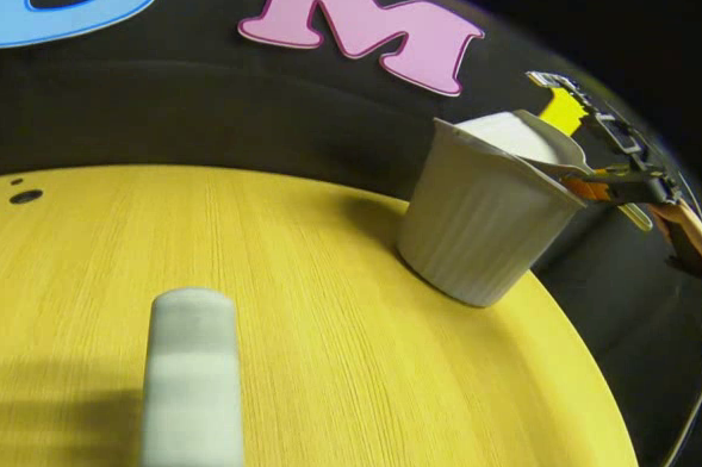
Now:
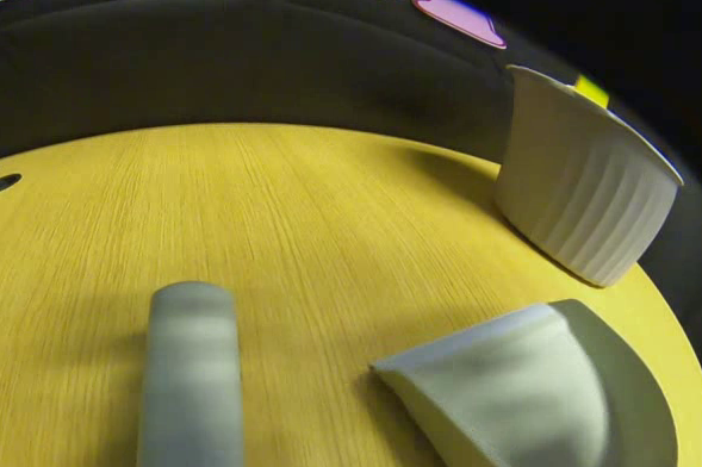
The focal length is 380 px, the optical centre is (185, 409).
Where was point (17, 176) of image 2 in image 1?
[39, 192]
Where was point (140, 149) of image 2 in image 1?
[134, 184]
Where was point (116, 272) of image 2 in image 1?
[109, 268]
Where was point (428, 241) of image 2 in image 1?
[321, 262]
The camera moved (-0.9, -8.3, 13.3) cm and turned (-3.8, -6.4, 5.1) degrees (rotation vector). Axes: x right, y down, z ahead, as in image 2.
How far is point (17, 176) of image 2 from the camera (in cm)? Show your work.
Match in image 1: (39, 192)
Lens distortion: too large to triangulate
Depth by eye ≈ 33.8 cm
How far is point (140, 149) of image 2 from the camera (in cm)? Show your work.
Match in image 1: (134, 184)
Lens distortion: too large to triangulate
Depth by eye ≈ 32.9 cm
